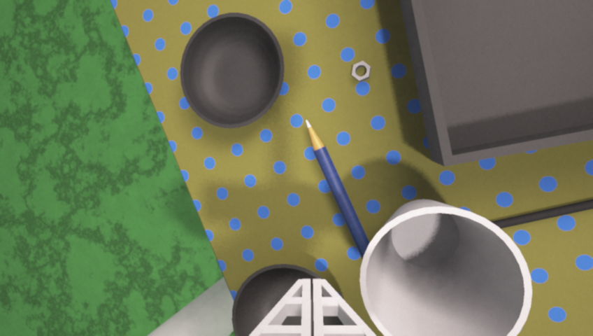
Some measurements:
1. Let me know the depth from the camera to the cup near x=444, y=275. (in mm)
248 mm
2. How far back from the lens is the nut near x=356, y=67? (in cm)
27.0 cm
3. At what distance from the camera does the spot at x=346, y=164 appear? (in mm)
282 mm
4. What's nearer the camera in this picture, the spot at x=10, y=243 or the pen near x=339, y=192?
the pen near x=339, y=192
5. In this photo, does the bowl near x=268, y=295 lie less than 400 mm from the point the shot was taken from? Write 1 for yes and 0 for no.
1
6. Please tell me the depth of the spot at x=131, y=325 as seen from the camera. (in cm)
137.7 cm
